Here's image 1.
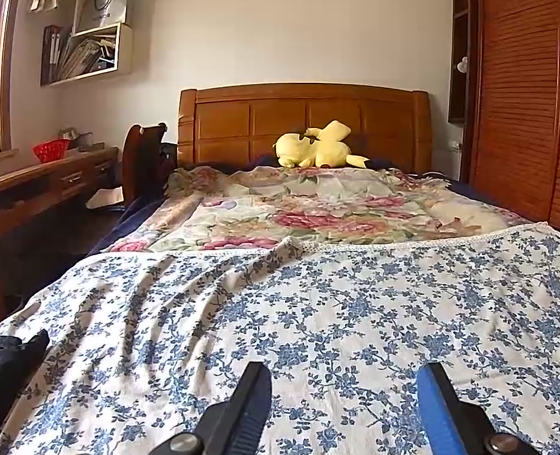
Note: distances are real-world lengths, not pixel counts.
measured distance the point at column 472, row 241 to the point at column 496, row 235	0.08 m
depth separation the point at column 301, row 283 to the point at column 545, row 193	0.37 m
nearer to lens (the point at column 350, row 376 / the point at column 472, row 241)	the point at column 350, row 376
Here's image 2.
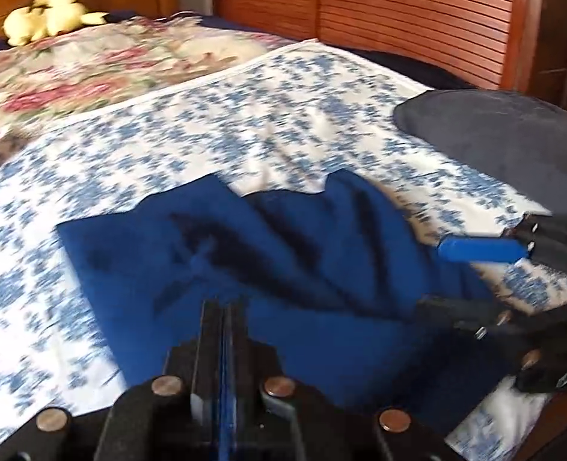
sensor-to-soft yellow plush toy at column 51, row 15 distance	1.18 m
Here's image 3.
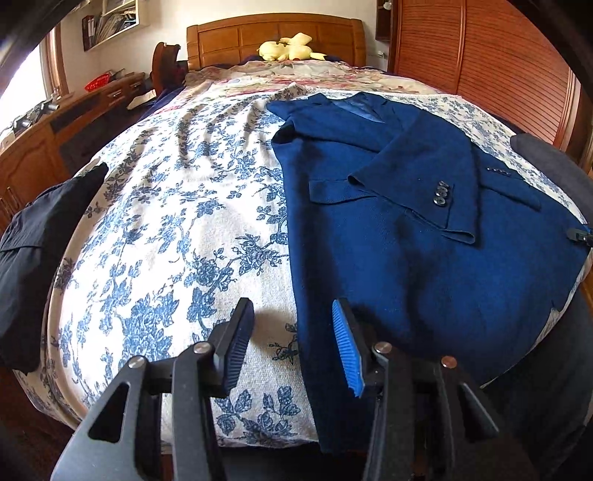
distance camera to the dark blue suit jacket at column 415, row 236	0.16 m
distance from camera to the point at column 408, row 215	0.18 m
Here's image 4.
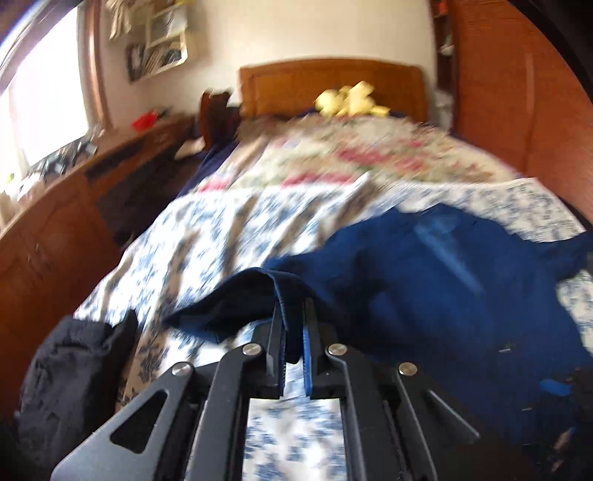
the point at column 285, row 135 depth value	1.16 m
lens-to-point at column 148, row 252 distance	0.43 m
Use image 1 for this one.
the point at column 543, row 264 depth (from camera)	0.73 m
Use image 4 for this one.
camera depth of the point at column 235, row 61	1.30 m
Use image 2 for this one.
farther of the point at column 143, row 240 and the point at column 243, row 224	the point at column 243, row 224
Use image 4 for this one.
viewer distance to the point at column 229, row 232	0.44 m
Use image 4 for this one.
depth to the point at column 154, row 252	0.42 m
